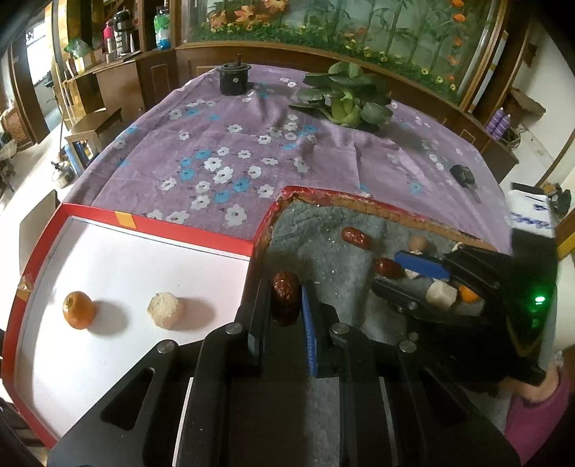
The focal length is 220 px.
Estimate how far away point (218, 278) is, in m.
0.177
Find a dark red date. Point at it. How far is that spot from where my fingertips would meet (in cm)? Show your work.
Where the fingertips would meet: pixel (284, 292), depth ≈ 13.1 cm
Dark red date: pixel (285, 293), depth ≈ 11.2 cm
Ahead = object depth - fingertip depth = 11.2 - 13.1 = -1.9 cm
Right of the fingertips ≈ 0.0 cm
Down from the fingertips ≈ -0.4 cm
Distance = sqrt(ahead^2 + right^2 + down^2) = sqrt((-1.9)^2 + 0.0^2 + (-0.4)^2) = 1.9 cm
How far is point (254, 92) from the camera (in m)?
0.381
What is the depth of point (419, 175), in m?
0.307
